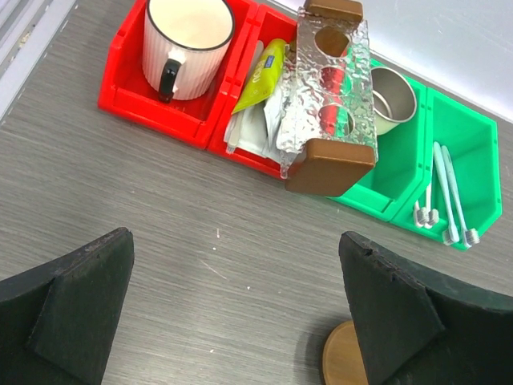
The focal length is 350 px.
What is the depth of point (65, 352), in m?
0.091
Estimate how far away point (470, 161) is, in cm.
47.9
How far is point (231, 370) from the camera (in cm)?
34.2
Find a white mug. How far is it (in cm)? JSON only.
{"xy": [187, 24], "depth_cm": 37.8}
